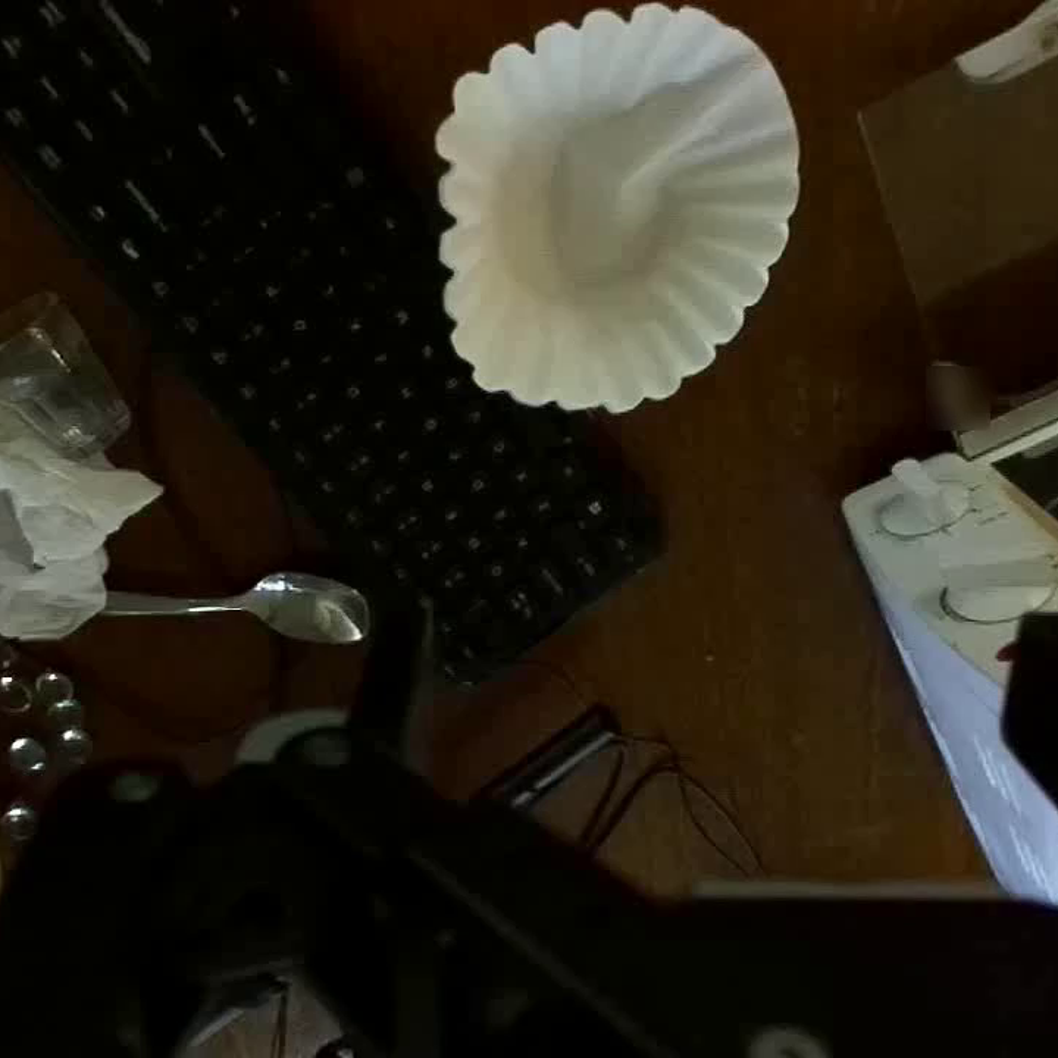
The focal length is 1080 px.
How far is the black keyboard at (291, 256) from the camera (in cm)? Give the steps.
Physical size ≈ 12.4 cm
Edge pixels: (173, 356), (388, 175)
Apparent size = √((388 - 173)² + (356 - 175)²) = 281 px
Distance = focal length × physical size / apparent size = 1080 × 12.4 / 281 = 47.7 cm
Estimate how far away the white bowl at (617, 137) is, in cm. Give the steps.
Physical size ≈ 14.2 cm
Edge pixels: (451, 215), (793, 201)
Apparent size = √((793 - 451)² + (215 - 201)²) = 342 px
Distance = focal length × physical size / apparent size = 1080 × 14.2 / 342 = 44.8 cm
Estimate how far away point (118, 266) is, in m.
0.461
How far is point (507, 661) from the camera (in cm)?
55.8
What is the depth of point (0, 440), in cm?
47.8
